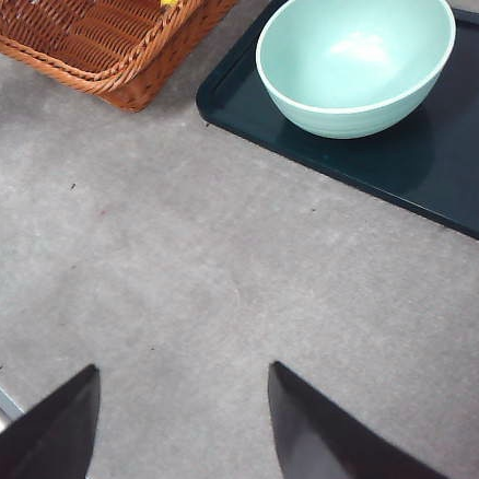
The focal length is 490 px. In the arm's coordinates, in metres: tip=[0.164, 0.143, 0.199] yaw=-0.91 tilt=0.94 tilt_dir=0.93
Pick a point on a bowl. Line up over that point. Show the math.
Bowl: pixel (357, 63)
Going straight down, the gripper lands at: (291, 473)
Offset right in the image: about 0.079 m
Offset up in the image: about 0.274 m
Image right, in the arm's axes = (cos(yaw), sin(yaw)) = (cos(-0.91), sin(-0.91)) = (0.614, -0.790)
Image up, in the arm's axes = (-sin(yaw), cos(yaw)) = (0.790, 0.614)
Move = offset right * image right + offset up * image up = 0.079 * (0.614, -0.790) + 0.274 * (0.790, 0.614) = (0.265, 0.106) m
New position = tip + move = (0.164, 0.143) + (0.265, 0.106) = (0.429, 0.249) m
Length of the move = sqrt(0.265^2 + 0.106^2) = 0.285 m
Lined up to begin with (within 0.02 m)? 0.285 >= 0.02, so no
